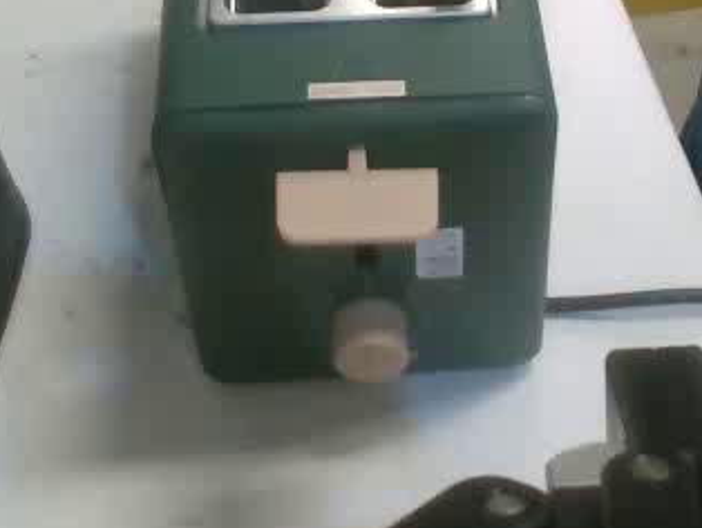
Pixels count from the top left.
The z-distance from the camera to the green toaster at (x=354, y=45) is 43 centimetres.
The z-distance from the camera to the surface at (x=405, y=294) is 49 centimetres.
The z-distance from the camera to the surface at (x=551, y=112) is 42 centimetres.
